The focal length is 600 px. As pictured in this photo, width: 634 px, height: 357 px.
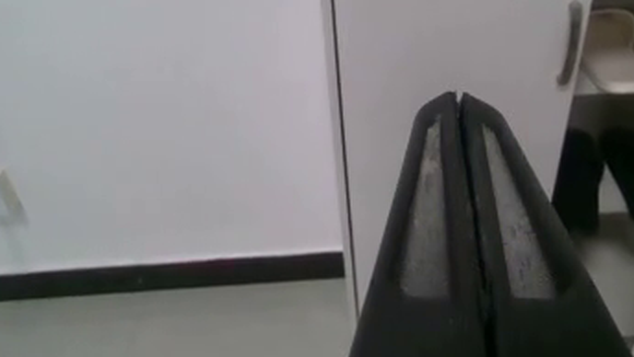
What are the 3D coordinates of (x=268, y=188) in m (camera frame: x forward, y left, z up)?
(1.093, 0.079, -0.016)

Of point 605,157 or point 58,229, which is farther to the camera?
point 58,229

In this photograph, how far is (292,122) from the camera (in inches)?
39.05

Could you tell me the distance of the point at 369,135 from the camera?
63.4cm

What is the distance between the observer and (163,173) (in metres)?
1.073

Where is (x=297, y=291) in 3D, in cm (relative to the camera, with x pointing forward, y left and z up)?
(122.2, 3.1, -21.9)

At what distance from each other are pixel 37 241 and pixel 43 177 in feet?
0.541

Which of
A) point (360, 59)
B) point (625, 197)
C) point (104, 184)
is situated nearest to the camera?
point (360, 59)

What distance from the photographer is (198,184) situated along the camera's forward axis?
1089mm

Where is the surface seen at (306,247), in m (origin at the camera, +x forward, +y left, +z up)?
(1.195, 0.013, -0.131)

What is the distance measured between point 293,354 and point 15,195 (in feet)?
1.791

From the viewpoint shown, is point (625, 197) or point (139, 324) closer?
point (625, 197)

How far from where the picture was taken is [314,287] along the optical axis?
1.223m

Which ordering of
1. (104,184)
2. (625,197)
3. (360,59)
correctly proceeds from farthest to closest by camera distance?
(104,184) > (625,197) > (360,59)

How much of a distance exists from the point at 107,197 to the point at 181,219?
127 millimetres

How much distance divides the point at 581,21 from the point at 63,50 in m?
0.714

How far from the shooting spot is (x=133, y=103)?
0.978 metres

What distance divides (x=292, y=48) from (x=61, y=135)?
15.65 inches

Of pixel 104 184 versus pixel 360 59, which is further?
pixel 104 184

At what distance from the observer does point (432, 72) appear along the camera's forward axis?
1.914 ft

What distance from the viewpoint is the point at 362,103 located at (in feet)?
1.991

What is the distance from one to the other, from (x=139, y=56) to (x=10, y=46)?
173 mm

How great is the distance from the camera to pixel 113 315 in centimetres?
123.9
